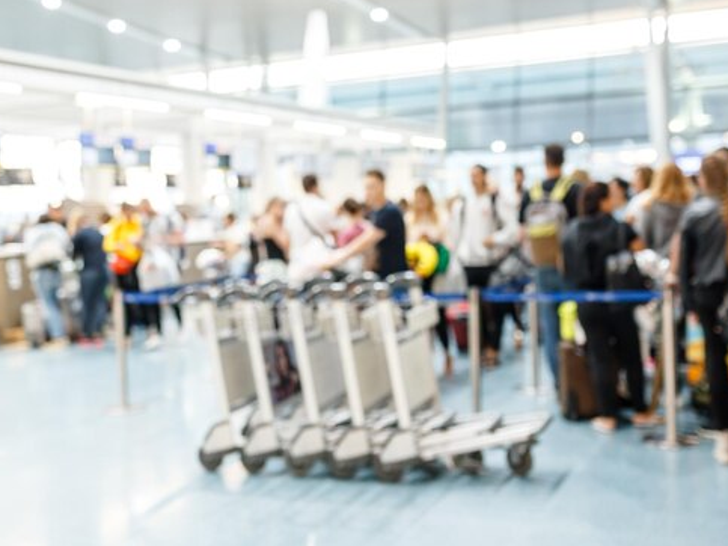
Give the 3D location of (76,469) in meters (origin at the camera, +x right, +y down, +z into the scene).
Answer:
(-1.65, 1.13, 5.23)

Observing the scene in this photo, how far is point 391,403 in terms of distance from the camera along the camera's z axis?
5.42 meters

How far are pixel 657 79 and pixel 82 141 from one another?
8210 mm

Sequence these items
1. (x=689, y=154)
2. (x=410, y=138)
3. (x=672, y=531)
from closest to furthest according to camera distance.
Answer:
(x=672, y=531) < (x=689, y=154) < (x=410, y=138)

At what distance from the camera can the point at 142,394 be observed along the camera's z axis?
24.0ft

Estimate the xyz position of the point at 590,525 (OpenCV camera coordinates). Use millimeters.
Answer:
(967, 1081, 3999)

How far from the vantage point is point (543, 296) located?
18.8 feet

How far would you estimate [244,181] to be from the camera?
16.6m

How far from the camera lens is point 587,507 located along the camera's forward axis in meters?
4.24

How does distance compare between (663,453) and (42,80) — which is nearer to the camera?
(663,453)

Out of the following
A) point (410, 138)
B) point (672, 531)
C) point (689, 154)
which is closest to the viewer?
point (672, 531)

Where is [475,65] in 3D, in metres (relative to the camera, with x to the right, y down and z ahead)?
(1.82, -3.39, 15.07)

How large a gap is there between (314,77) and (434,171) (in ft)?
15.0

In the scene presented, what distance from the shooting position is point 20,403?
722 centimetres

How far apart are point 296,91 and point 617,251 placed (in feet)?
39.7

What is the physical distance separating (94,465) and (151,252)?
489 cm

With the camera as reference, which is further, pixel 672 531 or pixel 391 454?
pixel 391 454

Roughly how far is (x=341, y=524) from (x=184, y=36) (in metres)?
10.9

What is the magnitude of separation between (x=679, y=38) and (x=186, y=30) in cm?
701

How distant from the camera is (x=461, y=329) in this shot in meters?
8.55

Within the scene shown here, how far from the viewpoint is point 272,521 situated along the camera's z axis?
4221 mm

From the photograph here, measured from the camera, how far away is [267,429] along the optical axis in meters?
4.94

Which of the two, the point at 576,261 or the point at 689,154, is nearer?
the point at 576,261
